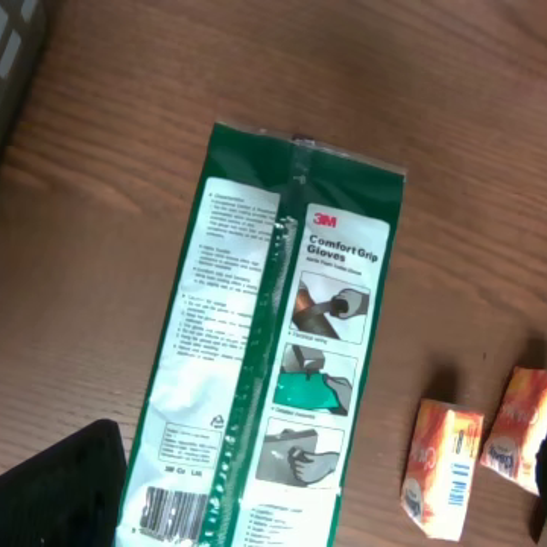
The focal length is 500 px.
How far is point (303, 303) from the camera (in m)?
0.323
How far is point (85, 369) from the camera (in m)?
0.309
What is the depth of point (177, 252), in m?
0.326
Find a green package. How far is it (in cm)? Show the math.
Position in the image: (240, 448)
Edge pixels: (163, 332), (365, 373)
Size in the image = sqrt((365 - 163)^2 + (373 - 332)^2) = 206 px
Actual size: about 13.4 cm
Distance from the camera = focal length * actual size / size in the image = 500 * 13.4 / 206 = 32.5 cm
